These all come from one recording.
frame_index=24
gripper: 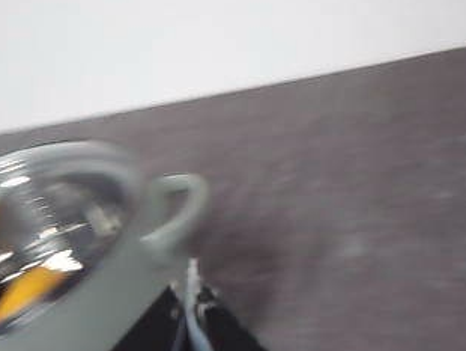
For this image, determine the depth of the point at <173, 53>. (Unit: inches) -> It's 35.2 inches away.
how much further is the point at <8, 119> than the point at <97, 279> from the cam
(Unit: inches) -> My estimate is 26.4 inches.
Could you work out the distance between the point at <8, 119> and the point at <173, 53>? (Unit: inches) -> Roughly 12.8 inches in a straight line.
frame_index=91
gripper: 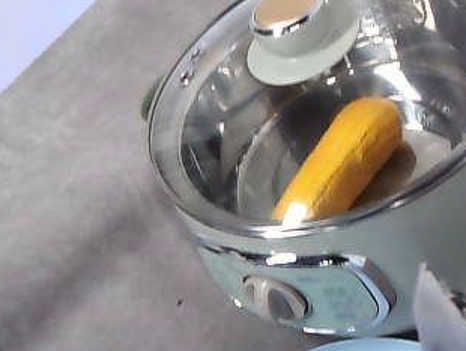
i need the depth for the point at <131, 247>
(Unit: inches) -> Roughly 23.6 inches.
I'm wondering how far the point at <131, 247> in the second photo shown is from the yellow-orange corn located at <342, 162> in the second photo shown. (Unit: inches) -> I'd say 9.5 inches.
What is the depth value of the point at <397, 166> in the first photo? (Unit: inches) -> It's about 24.1 inches away.
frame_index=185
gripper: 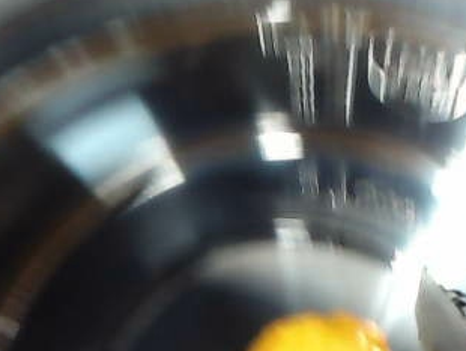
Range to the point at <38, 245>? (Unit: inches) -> About 8.5 inches.
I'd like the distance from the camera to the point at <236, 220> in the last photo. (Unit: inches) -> It's 9.3 inches away.
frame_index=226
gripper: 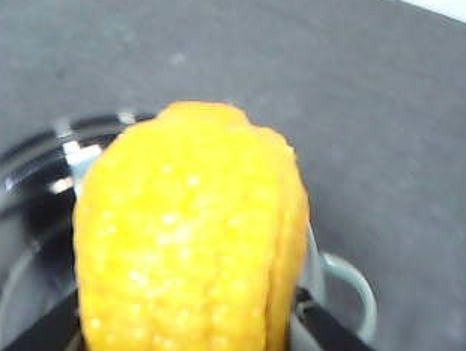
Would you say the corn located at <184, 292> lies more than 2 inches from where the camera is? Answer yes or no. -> yes
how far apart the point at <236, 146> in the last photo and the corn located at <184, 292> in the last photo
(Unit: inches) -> Approximately 1.0 inches.
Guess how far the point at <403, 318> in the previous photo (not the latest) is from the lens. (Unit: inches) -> About 8.9 inches.
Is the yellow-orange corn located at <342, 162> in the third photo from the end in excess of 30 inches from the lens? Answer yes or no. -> no
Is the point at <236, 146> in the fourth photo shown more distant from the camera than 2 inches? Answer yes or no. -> yes
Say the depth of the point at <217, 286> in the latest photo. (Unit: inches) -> 3.9 inches or so.
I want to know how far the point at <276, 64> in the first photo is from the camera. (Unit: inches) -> About 33.8 inches from the camera.
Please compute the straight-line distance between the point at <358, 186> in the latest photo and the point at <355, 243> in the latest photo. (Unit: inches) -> approx 2.4 inches
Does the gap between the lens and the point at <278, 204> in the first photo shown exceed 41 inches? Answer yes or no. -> no
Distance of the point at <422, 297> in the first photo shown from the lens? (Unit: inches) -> It's roughly 18.5 inches from the lens.
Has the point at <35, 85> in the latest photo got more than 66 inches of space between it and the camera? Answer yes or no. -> no
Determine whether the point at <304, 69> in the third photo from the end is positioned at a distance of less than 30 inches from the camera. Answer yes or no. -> yes
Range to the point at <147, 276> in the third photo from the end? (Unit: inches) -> About 22.4 inches.
